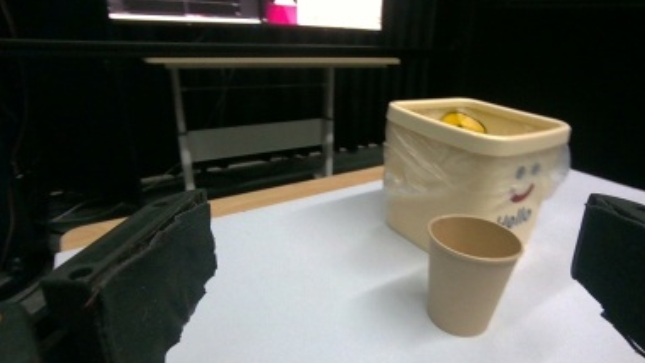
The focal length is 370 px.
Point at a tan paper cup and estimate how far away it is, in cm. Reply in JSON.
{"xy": [459, 294], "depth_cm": 28.4}
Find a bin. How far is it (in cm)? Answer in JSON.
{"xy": [486, 175], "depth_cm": 34.4}
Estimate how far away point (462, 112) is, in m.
0.50
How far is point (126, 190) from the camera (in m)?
1.72
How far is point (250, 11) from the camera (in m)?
1.58
